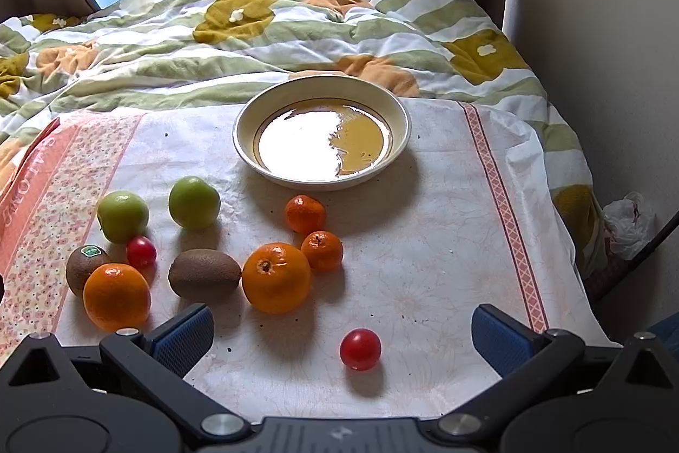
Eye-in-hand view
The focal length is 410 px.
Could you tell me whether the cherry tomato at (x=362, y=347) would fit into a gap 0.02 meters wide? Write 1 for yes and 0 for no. 0
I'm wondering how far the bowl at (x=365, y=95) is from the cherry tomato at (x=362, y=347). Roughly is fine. 0.33 meters
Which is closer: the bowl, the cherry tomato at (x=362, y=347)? The cherry tomato
